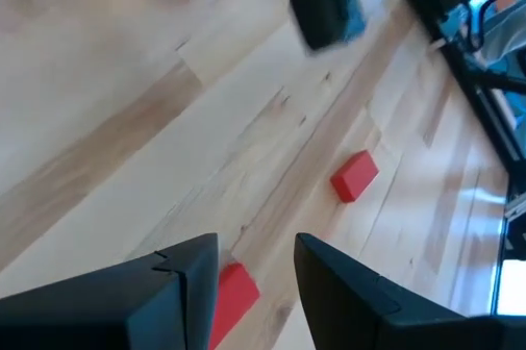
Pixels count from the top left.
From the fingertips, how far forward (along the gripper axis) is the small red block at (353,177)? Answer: 22.7 centimeters.
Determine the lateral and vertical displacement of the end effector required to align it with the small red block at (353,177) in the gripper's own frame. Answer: 11.7 centimeters right and 4.7 centimeters down.
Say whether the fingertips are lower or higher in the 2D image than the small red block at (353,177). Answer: Lower.
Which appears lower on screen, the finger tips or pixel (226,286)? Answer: Pixel (226,286).
